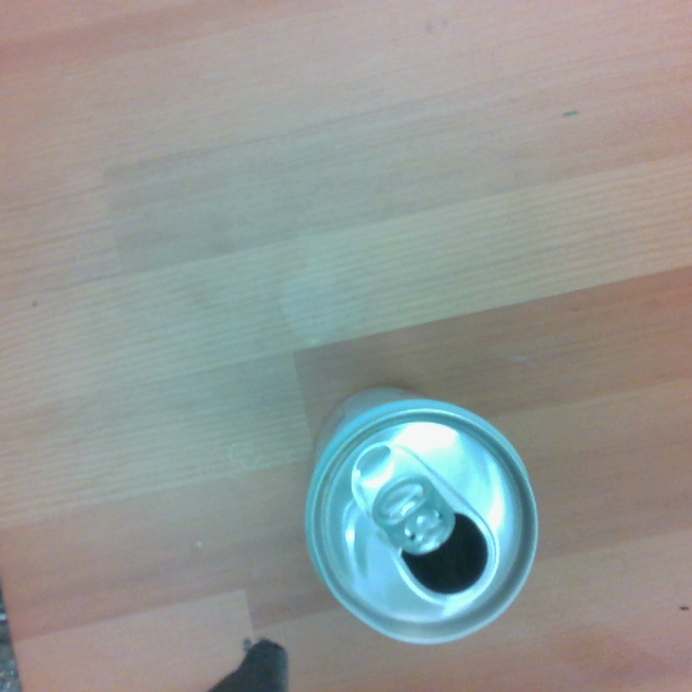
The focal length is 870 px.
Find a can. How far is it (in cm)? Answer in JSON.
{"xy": [424, 508], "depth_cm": 20.5}
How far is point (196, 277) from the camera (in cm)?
34.7
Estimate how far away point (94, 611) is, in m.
0.340
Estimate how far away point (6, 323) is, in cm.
34.6
